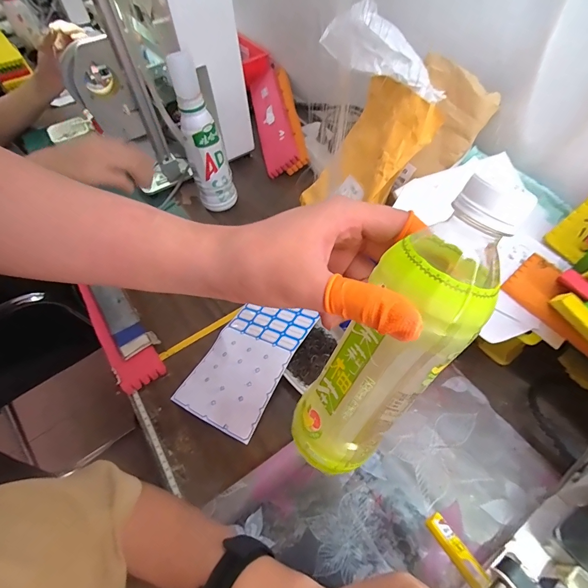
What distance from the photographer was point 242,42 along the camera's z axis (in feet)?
3.035

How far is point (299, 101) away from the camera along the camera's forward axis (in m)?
0.778

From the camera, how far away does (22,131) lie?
0.917 m

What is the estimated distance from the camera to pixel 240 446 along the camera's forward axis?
1.336 ft

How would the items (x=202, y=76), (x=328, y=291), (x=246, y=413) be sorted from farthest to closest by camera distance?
(x=202, y=76), (x=246, y=413), (x=328, y=291)

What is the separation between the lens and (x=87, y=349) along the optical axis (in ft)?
2.553

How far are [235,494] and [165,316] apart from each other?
11.24 inches

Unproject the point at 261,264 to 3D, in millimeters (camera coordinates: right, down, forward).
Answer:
(-19, -16, 197)

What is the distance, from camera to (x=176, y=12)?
1.654 ft

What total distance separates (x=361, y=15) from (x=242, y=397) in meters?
0.459

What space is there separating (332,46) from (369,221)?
0.328 meters

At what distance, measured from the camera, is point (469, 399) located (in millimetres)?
425

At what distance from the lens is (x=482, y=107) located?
452 mm

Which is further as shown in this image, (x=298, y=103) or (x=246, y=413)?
(x=298, y=103)

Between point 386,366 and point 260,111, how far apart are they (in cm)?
78.3

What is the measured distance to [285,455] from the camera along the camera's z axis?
0.391 metres

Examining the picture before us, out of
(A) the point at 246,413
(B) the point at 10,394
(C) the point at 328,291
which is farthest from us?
(B) the point at 10,394

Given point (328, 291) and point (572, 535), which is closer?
point (328, 291)

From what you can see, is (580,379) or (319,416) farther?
(580,379)

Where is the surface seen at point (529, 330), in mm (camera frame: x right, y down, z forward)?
(263, 41, 388)

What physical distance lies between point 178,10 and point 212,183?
9.54 inches

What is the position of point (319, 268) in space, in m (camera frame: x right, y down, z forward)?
(0.014, -0.014, 0.197)

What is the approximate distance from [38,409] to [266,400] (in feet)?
3.639
